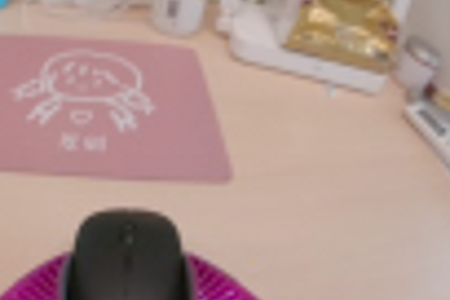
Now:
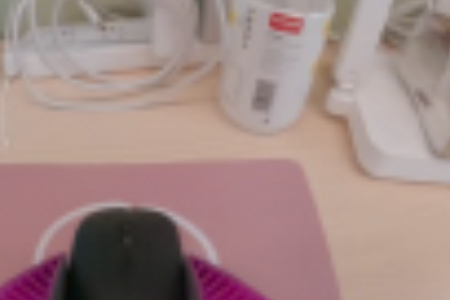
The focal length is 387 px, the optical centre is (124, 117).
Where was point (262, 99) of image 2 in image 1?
[172, 10]
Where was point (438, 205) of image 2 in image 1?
[292, 83]
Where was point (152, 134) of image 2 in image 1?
[110, 29]
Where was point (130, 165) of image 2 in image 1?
[97, 39]
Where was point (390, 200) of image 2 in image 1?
[253, 73]
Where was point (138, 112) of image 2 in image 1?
[104, 21]
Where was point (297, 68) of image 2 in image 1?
out of view
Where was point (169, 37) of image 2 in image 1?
out of view
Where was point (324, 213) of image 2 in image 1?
[206, 70]
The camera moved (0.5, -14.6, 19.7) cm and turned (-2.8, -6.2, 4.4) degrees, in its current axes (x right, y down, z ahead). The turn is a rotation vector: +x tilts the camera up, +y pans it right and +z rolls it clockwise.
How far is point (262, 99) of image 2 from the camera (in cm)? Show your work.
In image 1: (172, 10)
Lens distortion: too large to triangulate
Depth ≈ 24.4 cm
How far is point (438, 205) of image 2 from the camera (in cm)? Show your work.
In image 1: (292, 83)
Lens distortion: too large to triangulate
Depth ≈ 21.2 cm
